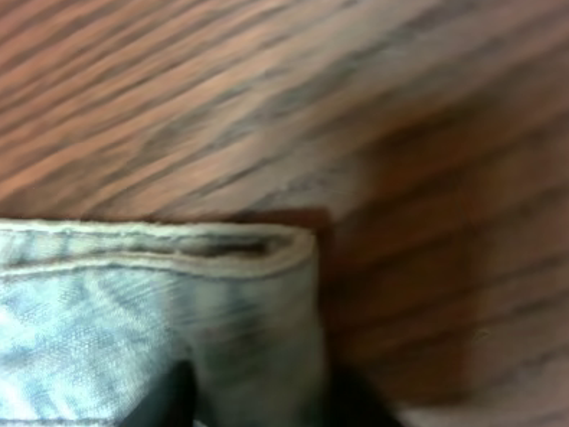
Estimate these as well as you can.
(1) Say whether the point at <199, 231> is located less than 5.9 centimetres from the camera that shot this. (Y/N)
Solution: N.
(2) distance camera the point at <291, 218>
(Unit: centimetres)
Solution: 9.7
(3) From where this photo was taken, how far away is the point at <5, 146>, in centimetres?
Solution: 10.6
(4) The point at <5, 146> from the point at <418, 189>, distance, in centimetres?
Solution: 9.3
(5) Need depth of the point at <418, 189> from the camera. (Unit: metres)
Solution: 0.091
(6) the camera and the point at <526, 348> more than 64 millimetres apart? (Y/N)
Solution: Y.
